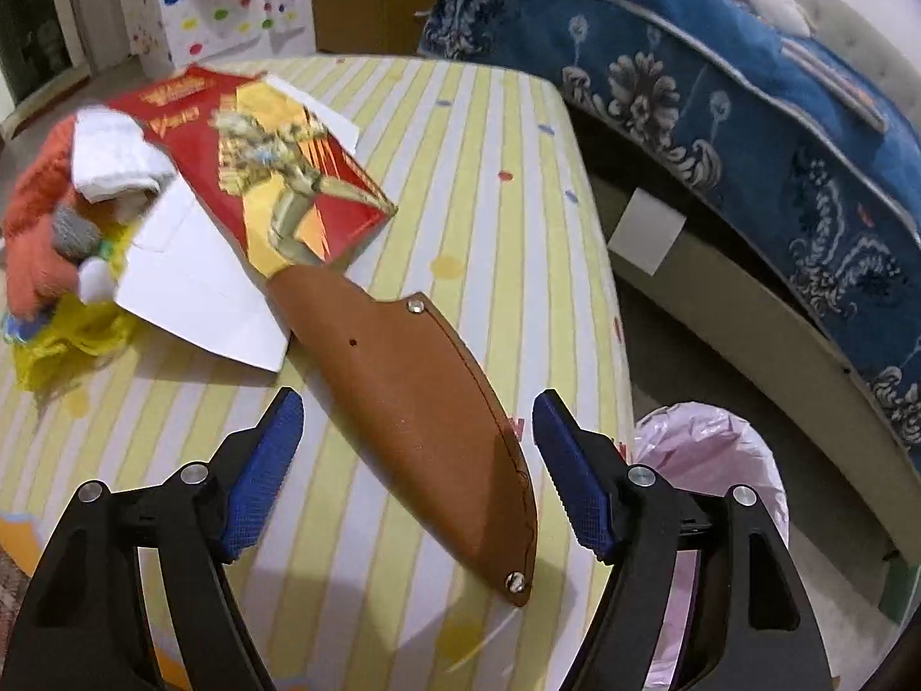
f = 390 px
To blur out the white tissue for privacy, which half of the image can stay sharp, right or left? right
Suppose a robot drags the pink liner a little to the right. Relative to the image, is that away from the centre or toward the centre? away from the centre
Does a band rising from the image's bottom edge touch the brown leather sheath before it touches the white tissue? yes
Suppose the brown leather sheath gets towed away from the white tissue. Which side of the brown leather sheath is at the back, right or left? left
If a robot sorting these two by position mixed up its rule and ordered them left-to-right instead of right-to-left, which comes first, the pink liner or the brown leather sheath? the brown leather sheath
If this were one lens of a stereo pair, which would show the larger disparity between left and right images: the pink liner or the white tissue? the white tissue
